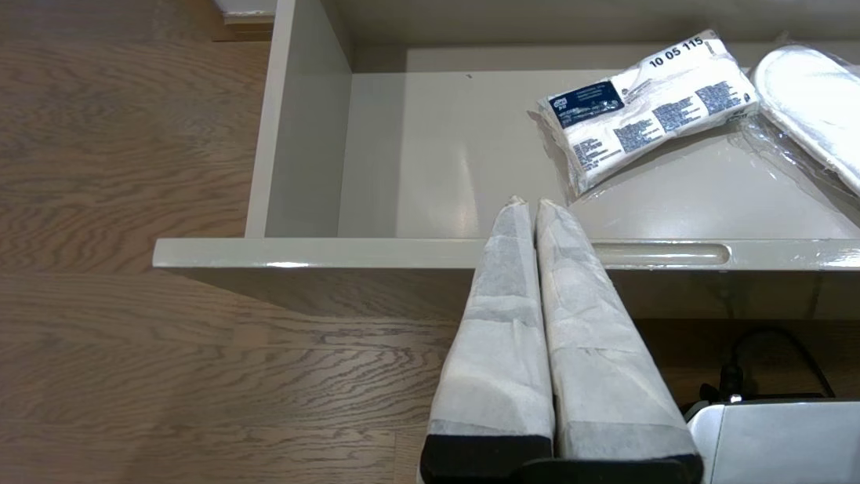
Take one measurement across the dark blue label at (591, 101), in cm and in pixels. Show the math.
Physical span ≈ 6.8 cm
Opposite edges: (556, 114), (617, 92)
Apparent span = √((617 − 556)² + (114 − 92)²) = 65 px
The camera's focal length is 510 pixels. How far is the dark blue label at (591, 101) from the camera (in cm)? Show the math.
Distance = focal length × physical span / apparent span = 510 × 6.8 / 65 = 53.4 cm
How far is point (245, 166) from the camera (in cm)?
99.5
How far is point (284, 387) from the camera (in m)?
0.874
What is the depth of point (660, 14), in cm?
52.7
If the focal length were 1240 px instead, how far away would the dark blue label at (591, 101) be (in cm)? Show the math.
Distance = focal length × physical span / apparent span = 1240 × 6.8 / 65 = 129.7 cm
